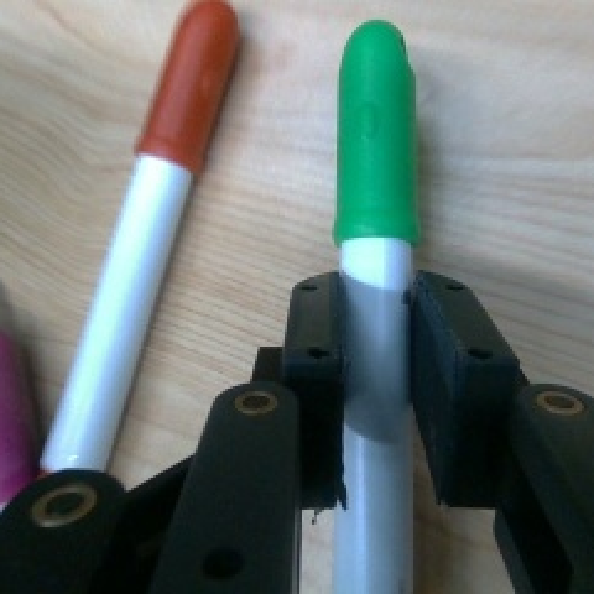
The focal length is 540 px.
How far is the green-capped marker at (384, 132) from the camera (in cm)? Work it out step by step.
Actual size ≈ 1.4 cm
Edges: (337, 132), (414, 132)
Size in the image = 414 - 337 = 77 px
Distance from the camera = focal length · actual size / size in the image = 540 · 1.4 / 77 = 9.8 cm
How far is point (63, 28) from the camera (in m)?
0.173
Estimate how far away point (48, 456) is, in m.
0.133
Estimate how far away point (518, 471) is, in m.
0.072
